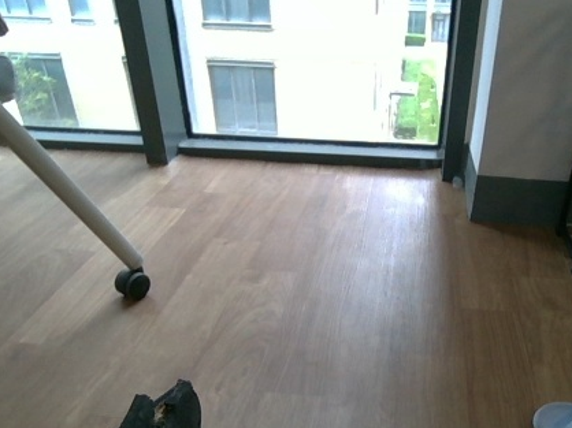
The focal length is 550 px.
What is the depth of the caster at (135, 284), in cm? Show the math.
Real size ≈ 5.8 cm
Endpoints: (115, 284), (149, 284)
Apparent size = 149 − 115 = 34 px
Depth = focal length × real size / apparent size = 550 × 5.8 / 34 = 93.8 cm
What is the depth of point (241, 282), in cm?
105.0
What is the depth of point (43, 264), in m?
1.10
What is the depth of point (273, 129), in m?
1.78
